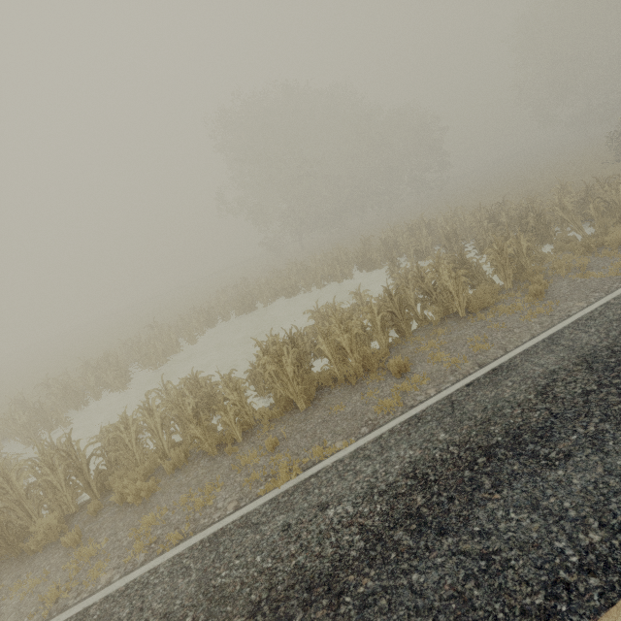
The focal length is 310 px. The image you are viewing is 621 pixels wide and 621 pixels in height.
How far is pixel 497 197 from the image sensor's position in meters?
24.7

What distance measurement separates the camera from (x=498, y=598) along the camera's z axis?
3.20 metres

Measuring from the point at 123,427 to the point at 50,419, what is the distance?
8.26 meters

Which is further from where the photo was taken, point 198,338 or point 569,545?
point 198,338

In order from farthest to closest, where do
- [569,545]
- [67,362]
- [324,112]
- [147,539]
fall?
[324,112]
[67,362]
[147,539]
[569,545]

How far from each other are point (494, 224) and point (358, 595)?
636 inches

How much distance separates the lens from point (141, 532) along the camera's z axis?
6148 mm

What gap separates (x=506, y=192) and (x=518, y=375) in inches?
994

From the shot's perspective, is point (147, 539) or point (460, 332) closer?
point (147, 539)

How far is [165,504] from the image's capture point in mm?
6633

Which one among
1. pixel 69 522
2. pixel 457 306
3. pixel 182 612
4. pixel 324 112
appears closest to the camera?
pixel 182 612

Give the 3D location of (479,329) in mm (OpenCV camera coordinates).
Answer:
(4627, 517, 8484)

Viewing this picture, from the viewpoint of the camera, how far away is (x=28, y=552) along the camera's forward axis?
21.7ft

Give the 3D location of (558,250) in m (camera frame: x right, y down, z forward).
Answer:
(9.41, -2.26, 11.78)

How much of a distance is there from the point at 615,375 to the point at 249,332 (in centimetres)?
1617

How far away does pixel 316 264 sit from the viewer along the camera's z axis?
22609 mm

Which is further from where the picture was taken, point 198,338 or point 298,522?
point 198,338

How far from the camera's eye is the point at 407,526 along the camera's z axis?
4.19 meters

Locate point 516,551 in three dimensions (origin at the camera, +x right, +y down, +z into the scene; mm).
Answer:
(2322, 2715, 3496)

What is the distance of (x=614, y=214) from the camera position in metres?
11.9

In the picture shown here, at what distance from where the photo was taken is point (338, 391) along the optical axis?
26.9ft
